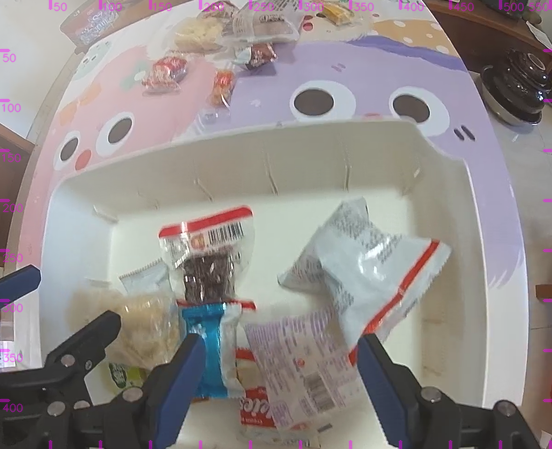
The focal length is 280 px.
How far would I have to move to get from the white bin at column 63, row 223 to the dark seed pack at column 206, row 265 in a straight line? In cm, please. Approximately 14.2 cm.
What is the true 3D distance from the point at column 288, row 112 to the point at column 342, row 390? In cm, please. Approximately 25.0 cm.
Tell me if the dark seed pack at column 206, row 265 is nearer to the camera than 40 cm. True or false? True.
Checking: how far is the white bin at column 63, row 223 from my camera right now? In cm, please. Approximately 20.3 cm.
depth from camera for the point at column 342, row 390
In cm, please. Approximately 14.7 cm.
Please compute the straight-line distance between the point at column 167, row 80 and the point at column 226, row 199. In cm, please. Approximately 18.9 cm.
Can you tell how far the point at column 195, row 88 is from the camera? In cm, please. Approximately 30.9 cm.
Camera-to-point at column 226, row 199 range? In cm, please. Approximately 24.7 cm.
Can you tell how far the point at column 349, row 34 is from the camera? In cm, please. Approximately 29.8 cm.
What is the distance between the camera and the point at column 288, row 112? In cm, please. Approximately 27.1 cm.
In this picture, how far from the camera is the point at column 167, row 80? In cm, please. Approximately 29.8 cm.
